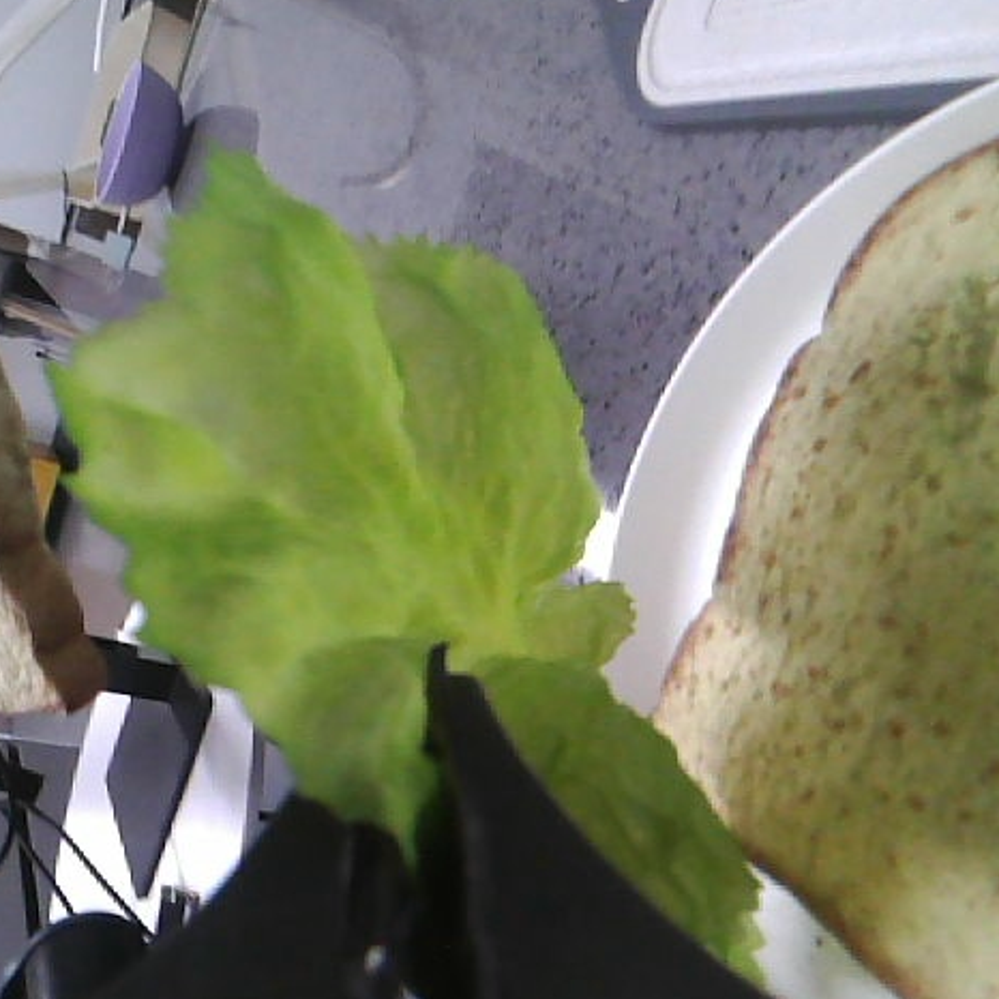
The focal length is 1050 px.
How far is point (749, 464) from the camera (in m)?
0.228
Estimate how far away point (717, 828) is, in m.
0.134
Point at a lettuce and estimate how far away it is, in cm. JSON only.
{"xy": [329, 440], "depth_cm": 11.5}
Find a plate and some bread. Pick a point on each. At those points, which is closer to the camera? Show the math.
Plate: at (691, 457), depth ~ 25.3 cm
Bread: at (873, 704), depth ~ 18.1 cm
Comparison: 18.1 < 25.3
Closer: bread
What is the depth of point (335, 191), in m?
0.564
